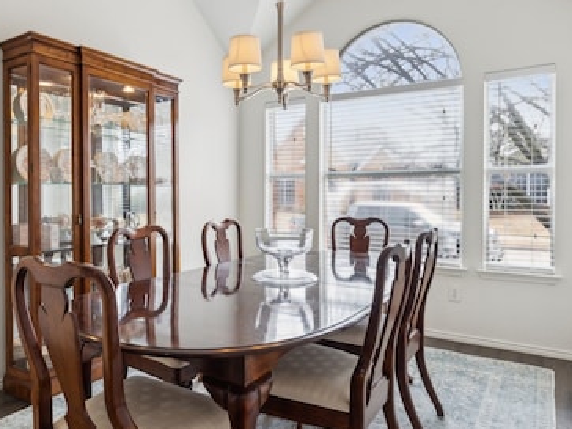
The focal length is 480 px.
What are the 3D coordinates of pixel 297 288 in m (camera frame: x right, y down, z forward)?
(0.04, 0.34, 2.26)

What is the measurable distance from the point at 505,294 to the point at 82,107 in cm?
337

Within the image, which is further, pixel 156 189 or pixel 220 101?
pixel 220 101

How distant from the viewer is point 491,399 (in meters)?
2.96

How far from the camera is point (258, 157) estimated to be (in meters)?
4.89

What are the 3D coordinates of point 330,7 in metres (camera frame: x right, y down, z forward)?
(0.40, -1.93, 4.49)

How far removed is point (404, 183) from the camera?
434 centimetres

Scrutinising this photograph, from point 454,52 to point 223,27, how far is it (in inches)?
80.7

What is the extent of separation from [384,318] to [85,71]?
2291 millimetres

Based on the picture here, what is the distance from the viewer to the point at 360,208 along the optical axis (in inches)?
178

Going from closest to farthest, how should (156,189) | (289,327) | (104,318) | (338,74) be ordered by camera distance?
(104,318) → (289,327) → (338,74) → (156,189)

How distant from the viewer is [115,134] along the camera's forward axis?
3258mm

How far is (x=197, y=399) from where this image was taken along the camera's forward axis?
1648 mm

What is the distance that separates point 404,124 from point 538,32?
115 centimetres

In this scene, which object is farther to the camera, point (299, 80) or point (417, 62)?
point (417, 62)

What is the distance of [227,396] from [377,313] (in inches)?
23.0

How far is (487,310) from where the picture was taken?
13.1 ft

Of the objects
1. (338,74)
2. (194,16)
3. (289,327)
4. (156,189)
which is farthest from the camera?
(194,16)

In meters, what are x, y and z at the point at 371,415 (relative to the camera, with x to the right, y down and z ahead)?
(0.31, 0.75, 1.88)

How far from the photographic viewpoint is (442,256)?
422cm

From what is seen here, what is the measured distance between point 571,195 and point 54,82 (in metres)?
3.62

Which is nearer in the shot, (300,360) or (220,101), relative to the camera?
(300,360)

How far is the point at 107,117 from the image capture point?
10.4 feet
